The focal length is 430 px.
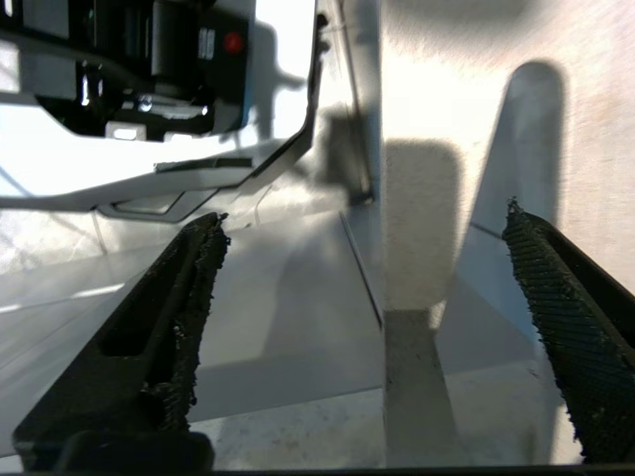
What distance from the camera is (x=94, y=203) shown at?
72.6cm

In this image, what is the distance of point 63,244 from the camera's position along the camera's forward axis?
0.98 metres

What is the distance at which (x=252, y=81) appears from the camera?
0.67 metres

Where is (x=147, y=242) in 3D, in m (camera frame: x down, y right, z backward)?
(0.010, -0.393, -0.993)

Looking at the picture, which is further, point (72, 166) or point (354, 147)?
point (354, 147)

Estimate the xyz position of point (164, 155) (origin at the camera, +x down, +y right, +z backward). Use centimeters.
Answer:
(-13.4, -24.7, -69.1)

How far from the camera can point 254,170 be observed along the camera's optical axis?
2.284 feet

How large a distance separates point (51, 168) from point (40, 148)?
0.04m

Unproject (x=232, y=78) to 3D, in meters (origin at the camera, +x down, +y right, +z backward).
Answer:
(-0.255, -0.136, -0.683)

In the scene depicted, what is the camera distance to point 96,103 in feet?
2.64

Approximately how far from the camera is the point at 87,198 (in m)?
0.72

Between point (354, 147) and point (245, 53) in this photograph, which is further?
point (354, 147)

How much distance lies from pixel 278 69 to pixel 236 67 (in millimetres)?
72

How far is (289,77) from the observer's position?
0.66 m

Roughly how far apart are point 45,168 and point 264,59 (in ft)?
1.29

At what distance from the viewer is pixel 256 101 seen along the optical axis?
67.5cm

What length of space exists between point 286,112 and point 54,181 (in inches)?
15.49

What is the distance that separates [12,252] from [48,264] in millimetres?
82

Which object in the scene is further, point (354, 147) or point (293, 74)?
point (354, 147)

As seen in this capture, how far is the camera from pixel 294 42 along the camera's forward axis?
0.65 meters

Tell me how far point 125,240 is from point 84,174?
12.59 inches
